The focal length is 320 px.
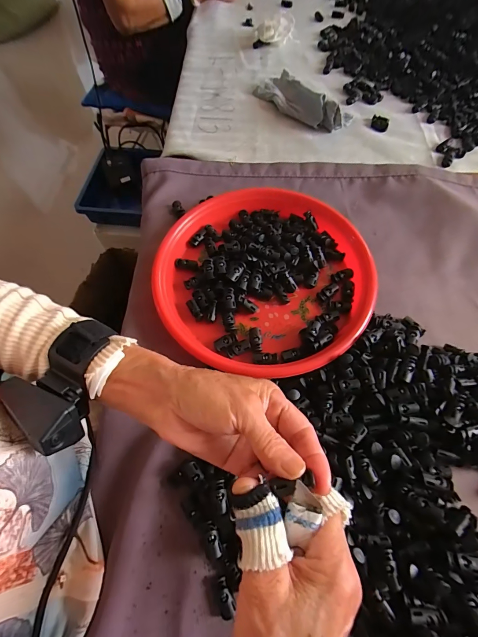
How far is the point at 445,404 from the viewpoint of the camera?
299 mm

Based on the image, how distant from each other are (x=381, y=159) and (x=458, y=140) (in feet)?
0.455

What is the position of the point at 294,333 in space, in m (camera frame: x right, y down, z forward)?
(0.064, 0.018, 0.363)

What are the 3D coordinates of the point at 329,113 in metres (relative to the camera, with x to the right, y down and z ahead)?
(0.145, -0.330, 0.508)

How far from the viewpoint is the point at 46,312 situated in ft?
0.862

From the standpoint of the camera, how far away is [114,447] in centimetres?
32.1

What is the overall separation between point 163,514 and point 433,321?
1.179 feet

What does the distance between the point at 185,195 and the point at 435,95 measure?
47.0 cm

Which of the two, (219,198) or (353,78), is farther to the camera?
(353,78)

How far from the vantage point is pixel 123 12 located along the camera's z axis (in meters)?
0.730

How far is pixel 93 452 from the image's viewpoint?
0.316 metres

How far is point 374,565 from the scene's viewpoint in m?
0.254

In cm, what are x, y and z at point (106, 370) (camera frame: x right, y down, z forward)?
(-9.7, 3.8, 23.4)

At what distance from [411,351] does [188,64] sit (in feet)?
2.239

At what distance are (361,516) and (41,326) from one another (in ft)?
1.013

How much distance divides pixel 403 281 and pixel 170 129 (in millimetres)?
444

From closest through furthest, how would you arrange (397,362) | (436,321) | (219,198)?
(397,362), (436,321), (219,198)

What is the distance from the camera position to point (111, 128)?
3.284ft

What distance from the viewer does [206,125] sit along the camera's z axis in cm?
54.3

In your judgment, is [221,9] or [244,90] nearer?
[244,90]

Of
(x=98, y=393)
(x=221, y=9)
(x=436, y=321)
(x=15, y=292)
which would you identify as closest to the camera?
(x=98, y=393)

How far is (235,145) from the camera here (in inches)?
20.30

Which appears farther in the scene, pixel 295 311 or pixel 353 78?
pixel 353 78
